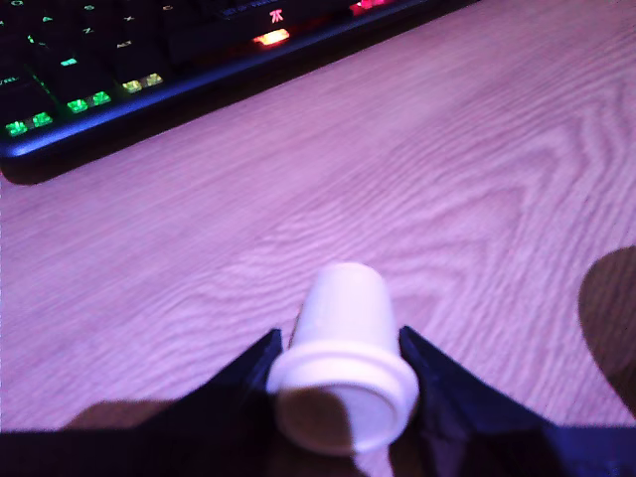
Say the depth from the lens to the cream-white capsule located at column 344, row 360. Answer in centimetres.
It's 9.4cm away.
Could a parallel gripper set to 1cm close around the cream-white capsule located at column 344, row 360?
nope
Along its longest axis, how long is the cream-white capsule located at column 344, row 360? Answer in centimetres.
My estimate is 4.5cm.
